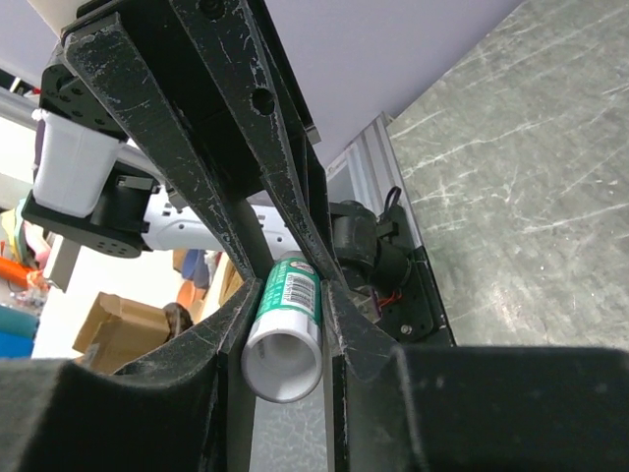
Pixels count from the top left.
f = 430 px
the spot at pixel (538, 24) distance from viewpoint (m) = 0.540
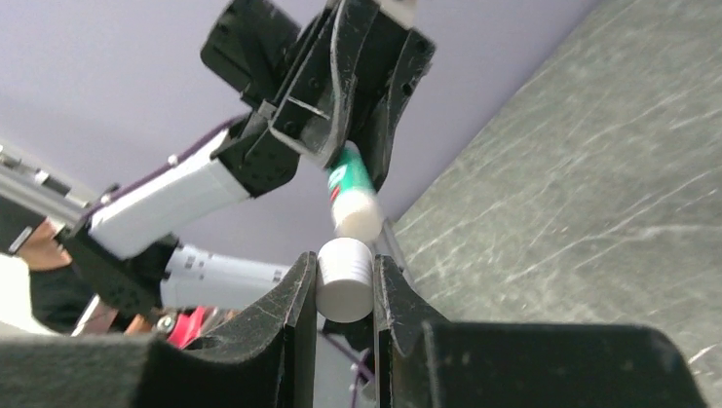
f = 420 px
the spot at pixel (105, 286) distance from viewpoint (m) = 0.463
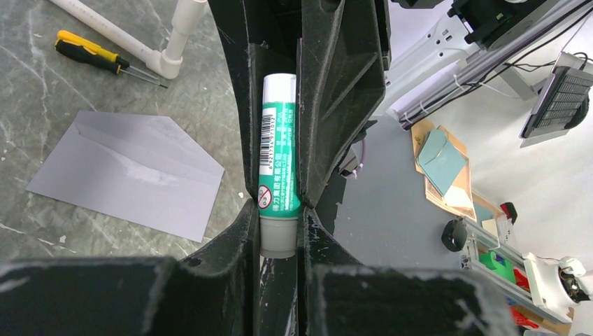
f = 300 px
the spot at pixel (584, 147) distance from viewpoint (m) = 1.123
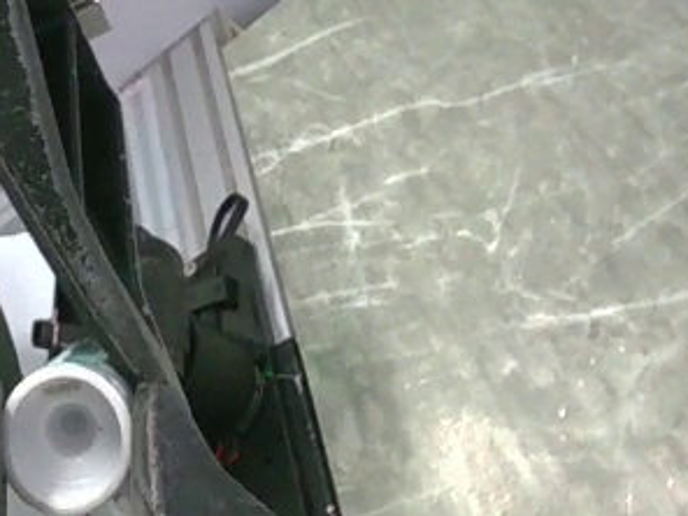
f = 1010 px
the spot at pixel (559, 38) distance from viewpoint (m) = 0.554
